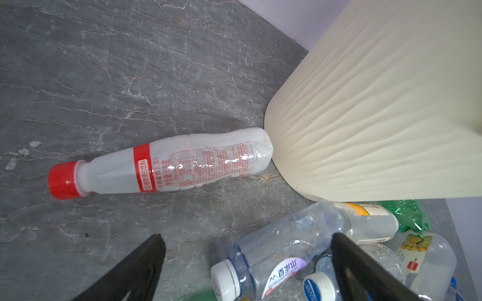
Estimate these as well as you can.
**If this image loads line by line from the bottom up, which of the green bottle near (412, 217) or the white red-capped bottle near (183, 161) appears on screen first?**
The green bottle

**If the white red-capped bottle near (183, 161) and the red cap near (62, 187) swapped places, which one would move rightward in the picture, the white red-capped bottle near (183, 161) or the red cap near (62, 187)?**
The red cap

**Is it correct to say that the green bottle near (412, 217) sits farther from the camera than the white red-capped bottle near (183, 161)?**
Yes

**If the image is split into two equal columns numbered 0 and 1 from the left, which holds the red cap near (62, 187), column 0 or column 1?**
Column 0

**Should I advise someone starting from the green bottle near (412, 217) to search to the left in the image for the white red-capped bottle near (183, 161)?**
Yes

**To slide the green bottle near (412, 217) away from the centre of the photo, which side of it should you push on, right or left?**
Left

